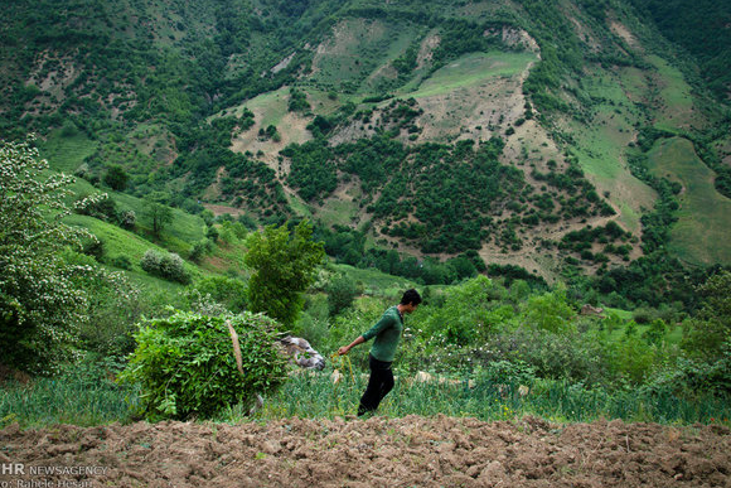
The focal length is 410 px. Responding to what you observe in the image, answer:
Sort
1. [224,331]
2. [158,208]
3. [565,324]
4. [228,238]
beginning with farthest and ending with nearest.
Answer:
[228,238] > [158,208] > [565,324] > [224,331]

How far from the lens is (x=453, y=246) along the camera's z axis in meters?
72.8

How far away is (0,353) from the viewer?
7.92 metres

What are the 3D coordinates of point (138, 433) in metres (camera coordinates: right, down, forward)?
(-2.40, 1.99, 4.26)

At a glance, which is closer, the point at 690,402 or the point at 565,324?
the point at 690,402

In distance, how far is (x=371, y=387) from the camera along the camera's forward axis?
5566 millimetres

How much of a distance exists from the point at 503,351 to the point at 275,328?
274 inches

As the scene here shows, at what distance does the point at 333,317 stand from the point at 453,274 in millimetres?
33911

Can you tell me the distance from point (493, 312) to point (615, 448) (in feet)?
69.3

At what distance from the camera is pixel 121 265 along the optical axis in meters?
27.3

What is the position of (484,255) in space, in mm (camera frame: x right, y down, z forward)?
(20313, 1936, 70065)

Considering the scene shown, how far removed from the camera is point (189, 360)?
483 cm

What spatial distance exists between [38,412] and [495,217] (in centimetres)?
7348

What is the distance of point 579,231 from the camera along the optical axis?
66.6 meters

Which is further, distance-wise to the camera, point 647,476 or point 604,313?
point 604,313

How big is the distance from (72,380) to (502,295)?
47.5 meters

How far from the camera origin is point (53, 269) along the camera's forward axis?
8342 millimetres

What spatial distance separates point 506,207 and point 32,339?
72.6 m

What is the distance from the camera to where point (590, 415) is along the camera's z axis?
6278 millimetres

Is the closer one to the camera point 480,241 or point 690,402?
point 690,402

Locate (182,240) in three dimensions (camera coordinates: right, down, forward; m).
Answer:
(-20.84, -0.43, 45.77)

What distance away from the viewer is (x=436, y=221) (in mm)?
76011

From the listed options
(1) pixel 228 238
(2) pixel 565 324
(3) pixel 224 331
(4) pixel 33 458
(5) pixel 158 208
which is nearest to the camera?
(4) pixel 33 458
